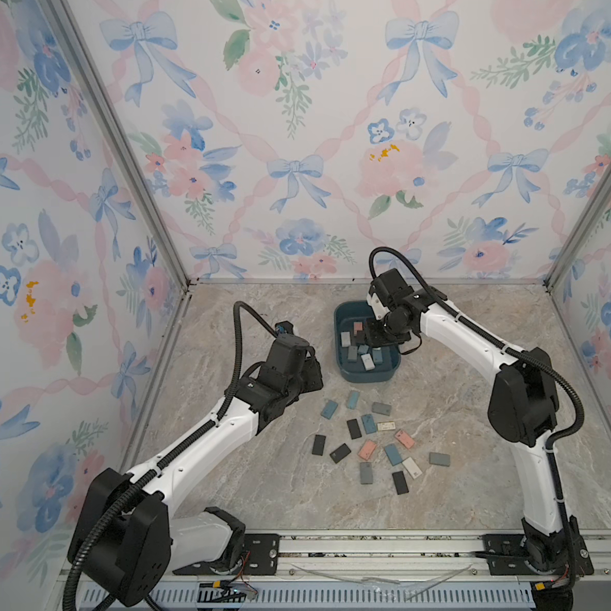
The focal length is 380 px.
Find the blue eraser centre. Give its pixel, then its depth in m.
(369, 425), 0.922 m
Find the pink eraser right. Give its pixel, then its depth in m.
(400, 434), 0.904 m
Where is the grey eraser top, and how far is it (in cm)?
(380, 408), 95.5 cm
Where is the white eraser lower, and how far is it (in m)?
(409, 463), 0.865 m
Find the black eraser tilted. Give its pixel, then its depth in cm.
(343, 451), 88.5 cm
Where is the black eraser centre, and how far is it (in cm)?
(353, 426), 92.2 cm
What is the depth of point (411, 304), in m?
0.695
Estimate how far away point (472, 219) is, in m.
1.094
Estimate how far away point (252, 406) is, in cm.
56.8
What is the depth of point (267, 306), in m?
1.161
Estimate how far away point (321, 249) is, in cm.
117.4
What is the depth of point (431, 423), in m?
0.932
